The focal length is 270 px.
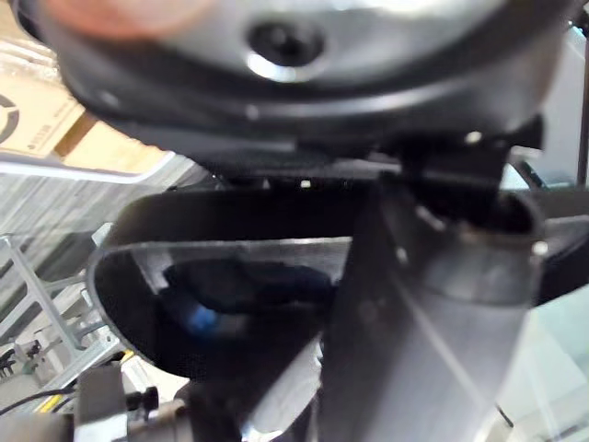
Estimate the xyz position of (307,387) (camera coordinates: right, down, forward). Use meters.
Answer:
(0.001, 0.088, 0.161)

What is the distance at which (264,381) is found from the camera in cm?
15.8

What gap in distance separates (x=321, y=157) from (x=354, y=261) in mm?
24

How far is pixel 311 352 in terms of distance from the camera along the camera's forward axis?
0.15 m

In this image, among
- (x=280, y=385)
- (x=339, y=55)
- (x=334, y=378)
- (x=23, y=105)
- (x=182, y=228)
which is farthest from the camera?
(x=23, y=105)

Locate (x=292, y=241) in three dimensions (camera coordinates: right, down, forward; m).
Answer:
(-0.005, 0.002, 0.085)

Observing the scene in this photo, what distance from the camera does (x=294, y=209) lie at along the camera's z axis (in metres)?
0.09

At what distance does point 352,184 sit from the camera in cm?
9.1

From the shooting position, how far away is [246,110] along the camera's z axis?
0.04m

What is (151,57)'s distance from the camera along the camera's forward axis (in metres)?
0.04

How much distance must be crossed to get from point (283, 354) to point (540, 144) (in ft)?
0.47

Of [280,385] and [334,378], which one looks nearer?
[334,378]

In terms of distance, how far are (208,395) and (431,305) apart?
16.6 cm

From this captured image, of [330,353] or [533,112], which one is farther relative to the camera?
[330,353]

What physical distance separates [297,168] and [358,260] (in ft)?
0.08

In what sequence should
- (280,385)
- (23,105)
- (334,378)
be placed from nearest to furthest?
(334,378)
(280,385)
(23,105)

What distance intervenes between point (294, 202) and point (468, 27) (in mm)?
62

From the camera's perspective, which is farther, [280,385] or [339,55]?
[280,385]

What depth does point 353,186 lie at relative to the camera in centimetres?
9.2

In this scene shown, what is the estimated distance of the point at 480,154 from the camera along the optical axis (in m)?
0.05

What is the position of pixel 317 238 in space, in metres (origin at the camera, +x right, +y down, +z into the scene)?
(0.003, 0.001, 0.081)

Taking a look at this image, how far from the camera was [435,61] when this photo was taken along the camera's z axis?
3.9cm
